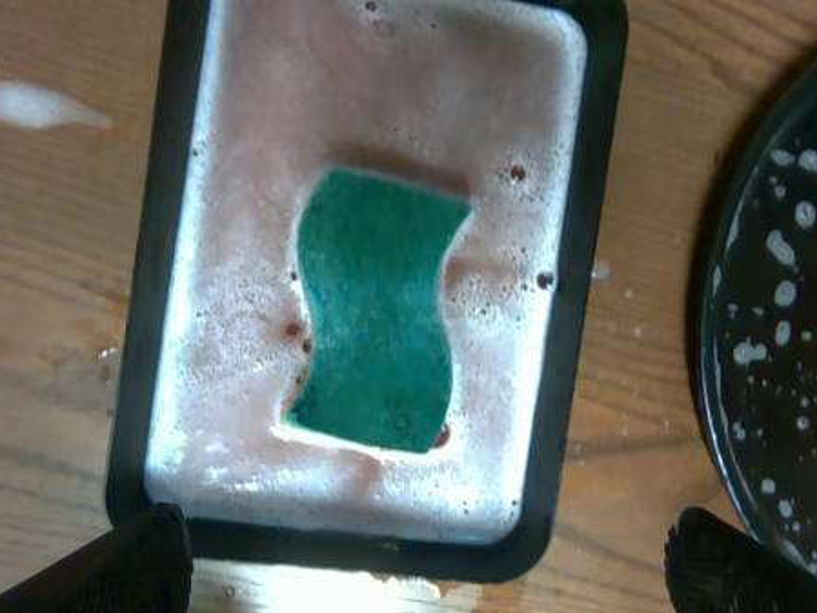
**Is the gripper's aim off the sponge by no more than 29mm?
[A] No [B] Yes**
[A] No

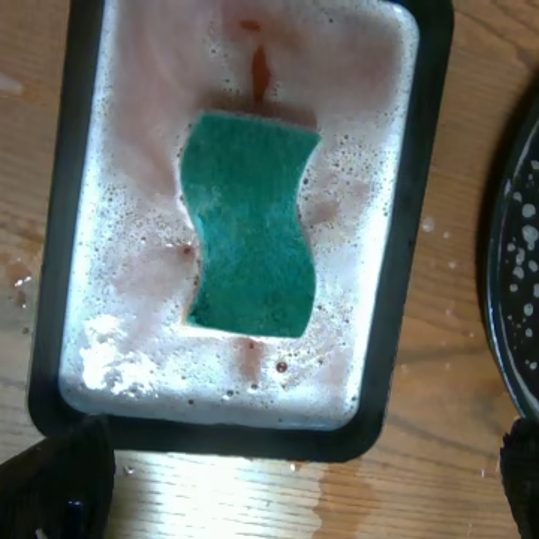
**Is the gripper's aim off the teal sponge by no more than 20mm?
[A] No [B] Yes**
[A] No

